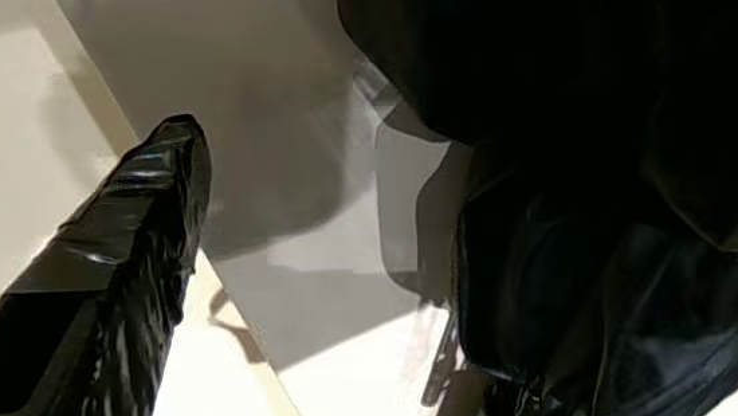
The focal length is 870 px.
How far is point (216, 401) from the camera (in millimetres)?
353

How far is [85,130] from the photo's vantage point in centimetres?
28.5

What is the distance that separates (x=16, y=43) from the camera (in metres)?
0.268

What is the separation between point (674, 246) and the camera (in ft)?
0.445

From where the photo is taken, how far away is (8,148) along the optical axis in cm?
28.2

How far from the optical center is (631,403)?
150 mm

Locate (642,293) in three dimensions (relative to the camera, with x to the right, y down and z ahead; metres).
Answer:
(0.045, 0.014, 0.140)

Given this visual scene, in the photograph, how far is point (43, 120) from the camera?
281 millimetres

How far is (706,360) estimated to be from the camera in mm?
146

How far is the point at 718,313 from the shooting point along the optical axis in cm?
14.0

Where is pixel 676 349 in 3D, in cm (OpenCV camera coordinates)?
(5.3, 2.4, 14.5)
